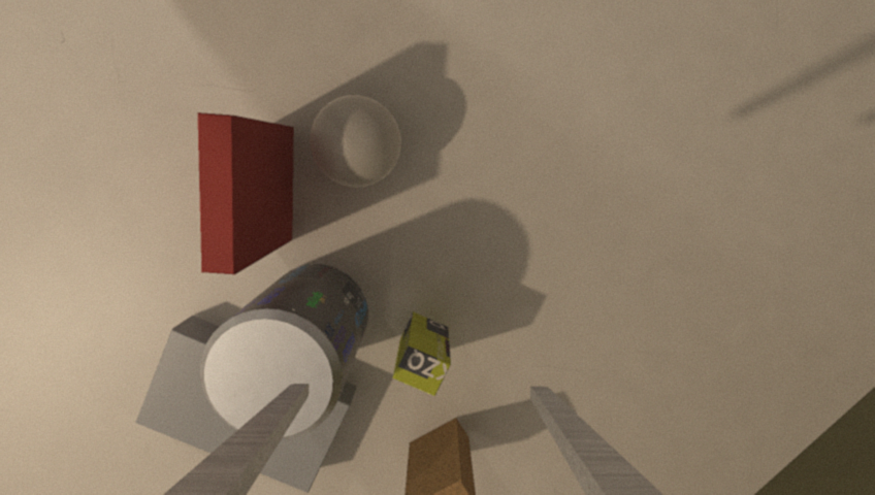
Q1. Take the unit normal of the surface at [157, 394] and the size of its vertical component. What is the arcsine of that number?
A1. Approx. 90 degrees.

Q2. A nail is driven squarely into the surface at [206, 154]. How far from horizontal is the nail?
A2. Approx. 90 degrees.

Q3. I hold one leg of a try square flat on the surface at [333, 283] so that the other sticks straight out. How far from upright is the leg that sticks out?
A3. Approx. 90 degrees.

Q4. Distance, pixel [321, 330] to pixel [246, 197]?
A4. Approx. 0.081 m.

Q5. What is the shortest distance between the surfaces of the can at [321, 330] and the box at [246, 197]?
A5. Approx. 0.019 m.

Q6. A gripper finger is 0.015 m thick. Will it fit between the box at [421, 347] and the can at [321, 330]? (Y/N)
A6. Y.

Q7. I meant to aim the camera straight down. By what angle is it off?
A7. Approx. 11 degrees.

